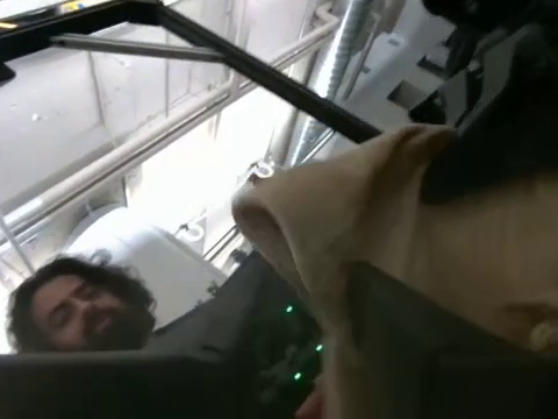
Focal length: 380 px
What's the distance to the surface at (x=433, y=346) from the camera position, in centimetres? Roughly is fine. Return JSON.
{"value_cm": 6}
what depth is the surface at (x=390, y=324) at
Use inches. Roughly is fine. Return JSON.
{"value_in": 3}
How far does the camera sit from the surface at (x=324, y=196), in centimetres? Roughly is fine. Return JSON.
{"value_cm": 11}
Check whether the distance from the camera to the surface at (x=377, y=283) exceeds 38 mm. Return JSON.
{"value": true}
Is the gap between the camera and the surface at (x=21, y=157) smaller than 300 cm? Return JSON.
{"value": true}
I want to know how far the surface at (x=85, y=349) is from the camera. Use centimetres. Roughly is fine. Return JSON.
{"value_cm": 72}
